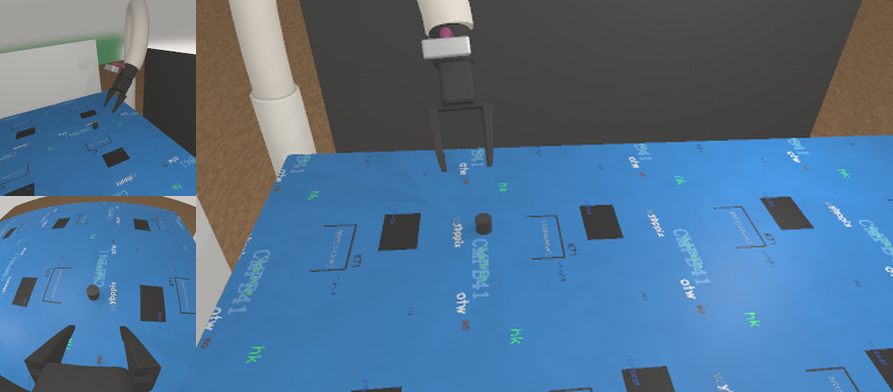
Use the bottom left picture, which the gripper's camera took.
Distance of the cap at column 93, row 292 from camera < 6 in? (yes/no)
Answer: no
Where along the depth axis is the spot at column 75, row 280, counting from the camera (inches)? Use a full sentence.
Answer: Along the camera's viewing axis, the spot at column 75, row 280 is 10.4 in out.
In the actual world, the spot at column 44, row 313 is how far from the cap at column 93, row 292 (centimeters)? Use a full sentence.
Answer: The spot at column 44, row 313 and the cap at column 93, row 292 are 11.1 cm apart.
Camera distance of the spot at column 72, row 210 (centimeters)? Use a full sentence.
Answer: The spot at column 72, row 210 lies at roughly 44.6 cm from the camera.
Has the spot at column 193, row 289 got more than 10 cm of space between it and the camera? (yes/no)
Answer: yes
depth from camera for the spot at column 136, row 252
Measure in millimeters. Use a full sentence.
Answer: Relative to the camera, the spot at column 136, row 252 sits at a depth of 292 mm.
